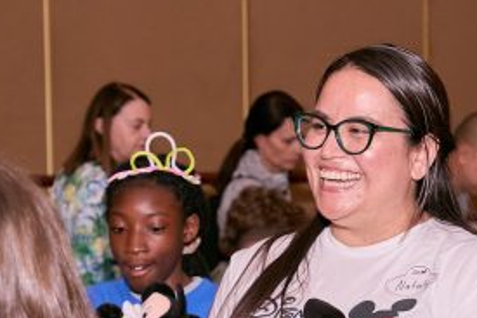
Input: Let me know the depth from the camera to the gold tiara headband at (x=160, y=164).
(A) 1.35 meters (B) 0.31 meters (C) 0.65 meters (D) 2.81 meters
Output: D
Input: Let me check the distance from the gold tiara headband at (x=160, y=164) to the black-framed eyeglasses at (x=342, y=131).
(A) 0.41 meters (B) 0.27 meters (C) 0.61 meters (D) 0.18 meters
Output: C
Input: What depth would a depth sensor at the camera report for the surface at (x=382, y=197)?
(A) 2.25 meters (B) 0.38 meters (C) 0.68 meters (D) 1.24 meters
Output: A
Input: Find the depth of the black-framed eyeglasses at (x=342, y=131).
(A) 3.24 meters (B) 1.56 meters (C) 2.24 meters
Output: C
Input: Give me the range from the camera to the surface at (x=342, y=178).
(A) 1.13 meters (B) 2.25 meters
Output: B
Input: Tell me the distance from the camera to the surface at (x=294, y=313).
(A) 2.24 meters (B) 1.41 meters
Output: A
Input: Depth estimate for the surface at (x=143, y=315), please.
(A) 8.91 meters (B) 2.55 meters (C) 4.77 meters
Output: B
